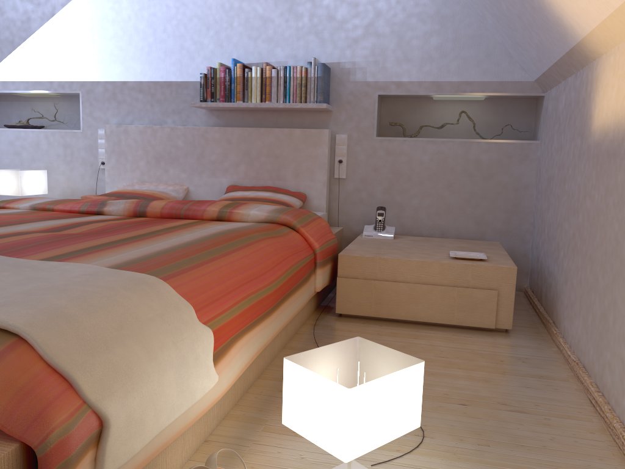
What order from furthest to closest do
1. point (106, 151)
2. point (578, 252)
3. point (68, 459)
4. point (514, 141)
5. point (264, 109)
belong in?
point (106, 151) → point (264, 109) → point (514, 141) → point (578, 252) → point (68, 459)

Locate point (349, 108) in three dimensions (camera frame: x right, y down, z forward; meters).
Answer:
(0.24, -0.83, 3.56)

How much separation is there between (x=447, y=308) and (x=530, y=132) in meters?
1.63

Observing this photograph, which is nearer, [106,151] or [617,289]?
[617,289]

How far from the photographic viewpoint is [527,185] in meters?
3.37

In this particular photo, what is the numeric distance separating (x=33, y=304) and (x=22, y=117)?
405 centimetres

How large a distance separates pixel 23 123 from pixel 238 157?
194 cm

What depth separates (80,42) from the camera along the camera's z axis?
3.96 metres

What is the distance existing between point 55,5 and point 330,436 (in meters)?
3.98

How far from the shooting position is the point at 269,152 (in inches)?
143

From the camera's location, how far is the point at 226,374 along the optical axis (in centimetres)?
147

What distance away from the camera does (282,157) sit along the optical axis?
361cm

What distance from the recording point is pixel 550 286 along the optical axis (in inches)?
109

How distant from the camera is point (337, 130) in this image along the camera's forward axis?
11.8 ft

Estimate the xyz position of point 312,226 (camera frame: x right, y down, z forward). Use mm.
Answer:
(2, -38, 2678)

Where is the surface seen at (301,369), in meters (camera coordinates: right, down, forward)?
(-0.02, 0.31, 1.25)

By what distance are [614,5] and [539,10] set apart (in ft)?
2.12

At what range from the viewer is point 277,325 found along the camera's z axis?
1.97m

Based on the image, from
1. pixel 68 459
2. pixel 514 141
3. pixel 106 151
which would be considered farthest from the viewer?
pixel 106 151

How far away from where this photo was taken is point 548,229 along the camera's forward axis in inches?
115

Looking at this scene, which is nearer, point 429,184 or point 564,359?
point 564,359

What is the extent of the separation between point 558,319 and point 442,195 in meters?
1.20

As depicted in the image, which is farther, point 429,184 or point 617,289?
point 429,184
